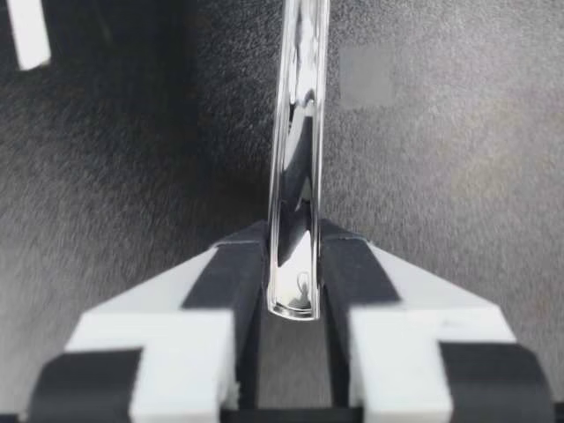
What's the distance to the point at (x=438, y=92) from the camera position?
Estimated at 202 mm.
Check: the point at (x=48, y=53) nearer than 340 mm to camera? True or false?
True.
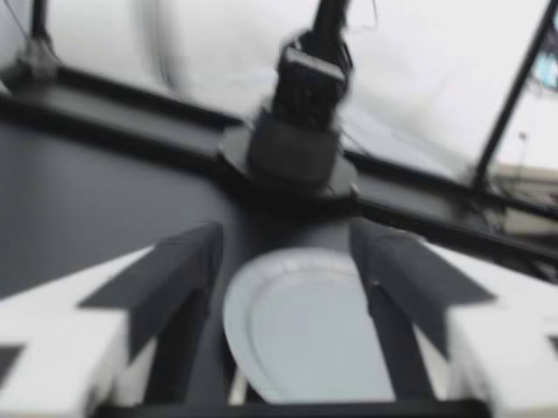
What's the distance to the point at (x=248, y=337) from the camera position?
Estimated at 492 mm.
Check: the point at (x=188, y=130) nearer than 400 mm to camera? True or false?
False.
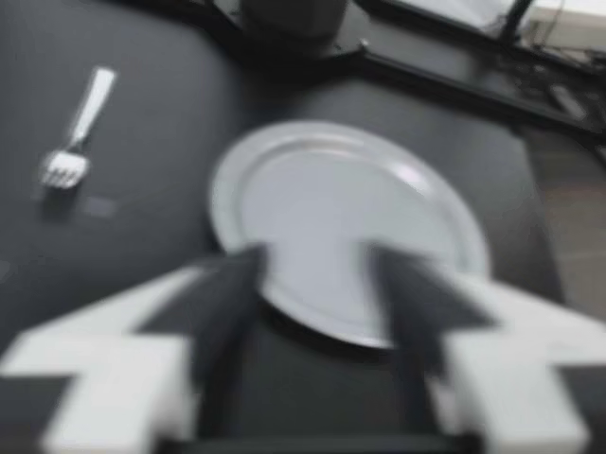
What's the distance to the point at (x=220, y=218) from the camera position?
Estimated at 503 mm.
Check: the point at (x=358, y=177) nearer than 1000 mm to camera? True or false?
True.
